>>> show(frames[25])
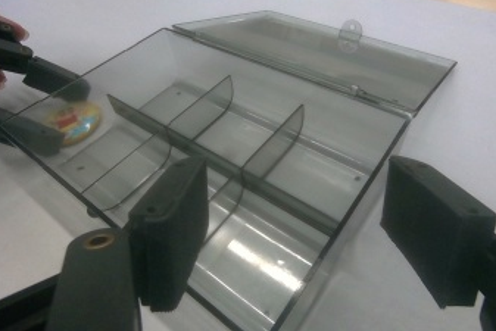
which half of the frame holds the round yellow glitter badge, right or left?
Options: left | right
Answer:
left
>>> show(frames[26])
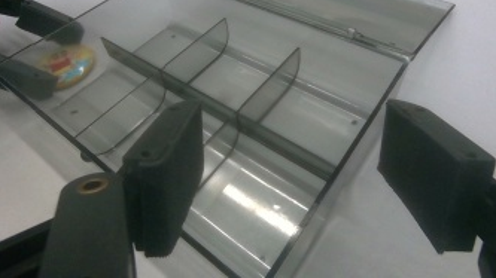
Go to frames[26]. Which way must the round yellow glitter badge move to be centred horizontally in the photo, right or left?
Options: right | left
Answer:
right
